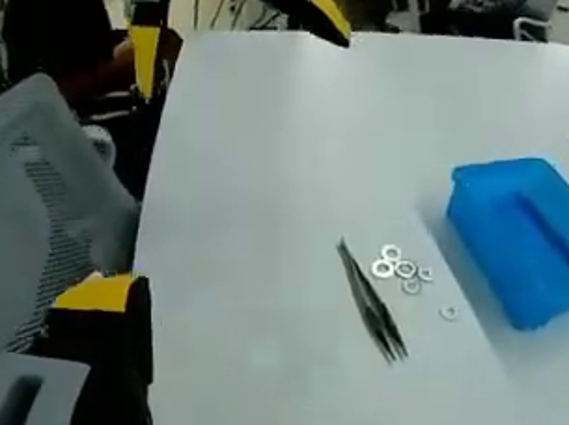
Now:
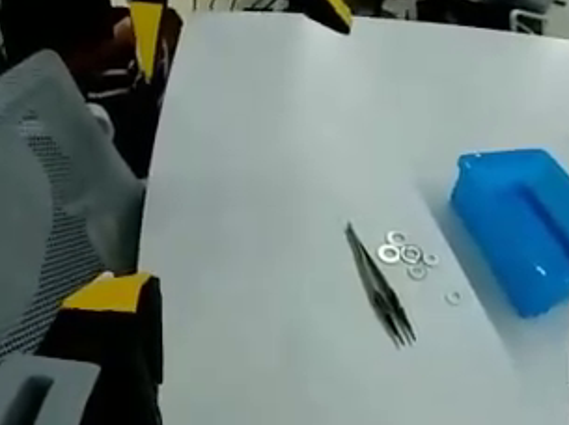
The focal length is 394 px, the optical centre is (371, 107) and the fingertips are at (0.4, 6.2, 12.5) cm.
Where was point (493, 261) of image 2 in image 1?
[489, 274]
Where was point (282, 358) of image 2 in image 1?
[272, 376]
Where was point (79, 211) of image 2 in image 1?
[78, 234]
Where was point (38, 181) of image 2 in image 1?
[33, 203]
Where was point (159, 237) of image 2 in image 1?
[154, 257]
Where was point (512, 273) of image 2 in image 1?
[509, 285]
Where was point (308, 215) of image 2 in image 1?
[302, 234]
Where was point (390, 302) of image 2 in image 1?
[382, 317]
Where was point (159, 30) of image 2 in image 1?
[157, 51]
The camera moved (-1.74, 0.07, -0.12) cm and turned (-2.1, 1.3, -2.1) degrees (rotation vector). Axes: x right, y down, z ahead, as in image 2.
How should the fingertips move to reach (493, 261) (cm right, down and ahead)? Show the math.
Same point in image 1: (489, 274)
Lens distortion: large, but it mostly cancels out here
With the camera's turn undone = (489, 274) rotated by (2.1, -1.3, 2.1) degrees = (472, 260)
Shift in x = 472 − 493 = -21 px
Pixels from centre = 472 − 371 = 101 px
Depth = (focal length × move right − pixels from centre × move ahead) ÷ shift = (394 × (-1.74) − 101 × (-0.12)) ÷ (-21) = (-685.56 − (-12.12)) ÷ (-21) = -673.44 ÷ (-21) = 32.1 cm
Right of the camera ≈ 10.9 cm
Down from the camera ≈ 13.8 cm
Offset = (right, down, depth) − fingertips = (10.9, 13.8, 32.1) − (0.4, 6.2, 12.5) = (10.5, 7.6, 19.6) cm
Between the fingers? no
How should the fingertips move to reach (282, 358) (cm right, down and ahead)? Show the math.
Same point in image 1: (272, 376)
Lens distortion: too large to triangulate
Depth by eye ≈ 21.9 cm
Right of the camera ≈ -5.9 cm
Down from the camera ≈ 16.8 cm
Offset = (right, down, depth) − fingertips = (-5.9, 16.8, 21.9) − (0.4, 6.2, 12.5) = (-6.3, 10.6, 9.4) cm
Between the fingers? no
